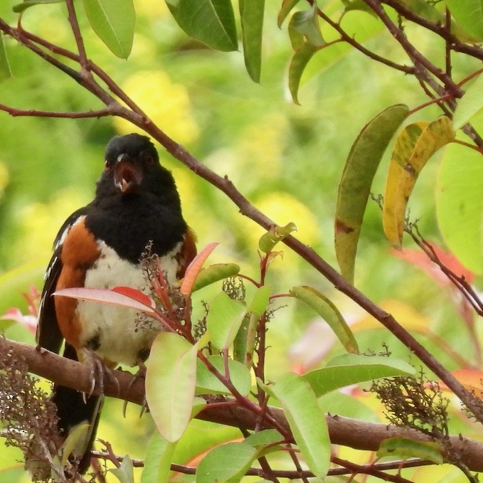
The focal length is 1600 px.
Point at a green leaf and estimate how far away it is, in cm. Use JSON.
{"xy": [473, 183], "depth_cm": 79.0}
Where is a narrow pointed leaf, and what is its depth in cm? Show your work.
Position in the image: (361, 183)
Endpoints: (341, 273), (386, 107)
Apparent size = √((386 - 341)² + (273 - 107)²) = 172 px
Real size ≈ 7.7 cm
Depth = focal length · real size / apparent size = 1600 · 7.7 / 172 = 71.6 cm
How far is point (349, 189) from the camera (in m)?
0.722
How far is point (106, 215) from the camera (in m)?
1.094
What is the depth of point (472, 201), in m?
0.791
